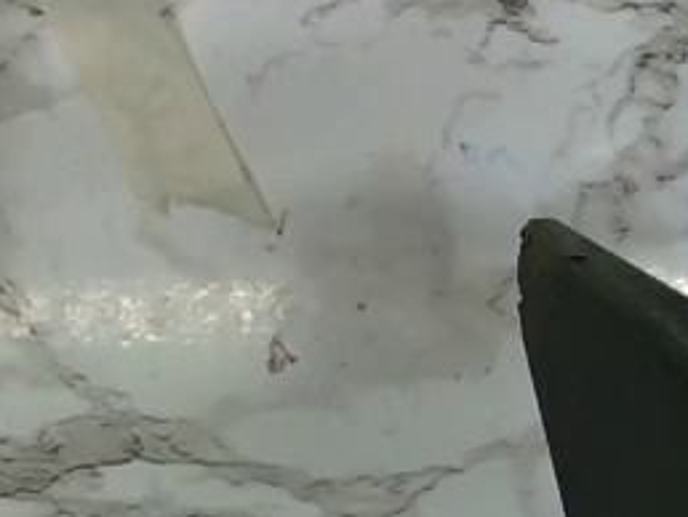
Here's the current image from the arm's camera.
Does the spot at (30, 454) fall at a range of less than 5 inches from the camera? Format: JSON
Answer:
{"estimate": false}
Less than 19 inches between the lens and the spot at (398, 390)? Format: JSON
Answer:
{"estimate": true}
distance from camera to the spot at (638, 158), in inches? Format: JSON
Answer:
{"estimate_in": 9.1}
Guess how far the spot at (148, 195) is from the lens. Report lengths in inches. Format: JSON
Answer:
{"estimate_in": 9.5}
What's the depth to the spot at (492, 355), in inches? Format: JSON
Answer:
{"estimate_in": 9.6}
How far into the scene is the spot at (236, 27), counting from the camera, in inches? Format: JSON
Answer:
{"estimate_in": 9.1}
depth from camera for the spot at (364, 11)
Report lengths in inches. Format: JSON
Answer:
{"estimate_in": 9.0}
